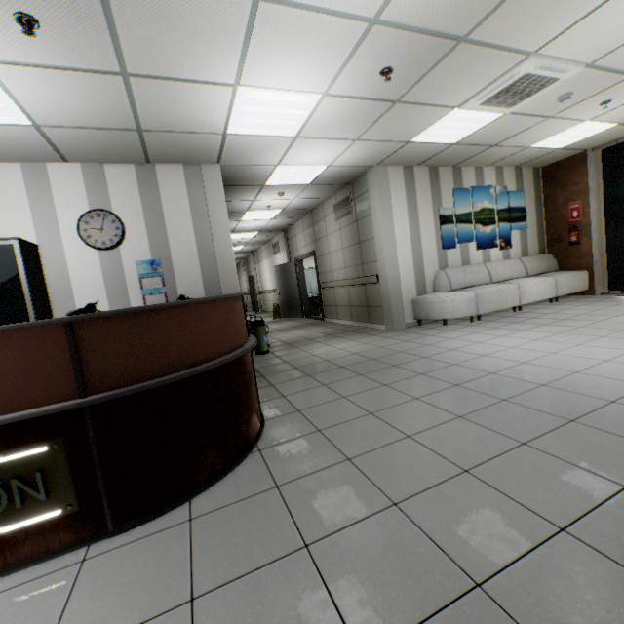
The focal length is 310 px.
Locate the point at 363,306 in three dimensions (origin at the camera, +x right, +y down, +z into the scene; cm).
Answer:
(121, -13, 740)

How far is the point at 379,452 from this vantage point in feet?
6.93

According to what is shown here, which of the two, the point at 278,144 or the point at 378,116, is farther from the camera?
the point at 278,144

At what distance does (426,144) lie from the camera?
5414mm

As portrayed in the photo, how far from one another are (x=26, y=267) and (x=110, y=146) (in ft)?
5.98

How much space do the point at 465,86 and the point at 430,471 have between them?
4310 millimetres

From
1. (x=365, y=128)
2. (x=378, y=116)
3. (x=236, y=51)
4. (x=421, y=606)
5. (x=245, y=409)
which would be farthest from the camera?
(x=365, y=128)

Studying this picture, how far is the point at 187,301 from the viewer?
1.87m

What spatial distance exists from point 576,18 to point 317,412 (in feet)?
14.4

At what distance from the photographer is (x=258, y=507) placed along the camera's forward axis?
1748 millimetres

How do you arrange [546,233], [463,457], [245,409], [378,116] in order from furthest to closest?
[546,233] > [378,116] > [245,409] > [463,457]

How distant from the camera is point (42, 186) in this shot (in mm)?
4211

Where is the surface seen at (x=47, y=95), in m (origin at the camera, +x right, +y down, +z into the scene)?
(-2.49, -2.04, 2.94)

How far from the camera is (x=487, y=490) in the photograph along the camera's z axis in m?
1.63

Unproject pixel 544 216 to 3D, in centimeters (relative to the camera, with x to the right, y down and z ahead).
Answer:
(600, -245, 805)

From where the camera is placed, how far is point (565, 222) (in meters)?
7.66

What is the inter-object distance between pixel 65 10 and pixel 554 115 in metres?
6.32

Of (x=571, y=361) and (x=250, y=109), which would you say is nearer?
(x=571, y=361)

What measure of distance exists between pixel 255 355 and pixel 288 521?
14.4ft

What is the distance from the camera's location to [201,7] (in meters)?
2.27

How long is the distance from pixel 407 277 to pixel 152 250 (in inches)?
187

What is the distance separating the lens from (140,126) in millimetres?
3680

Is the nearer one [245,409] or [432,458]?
[432,458]
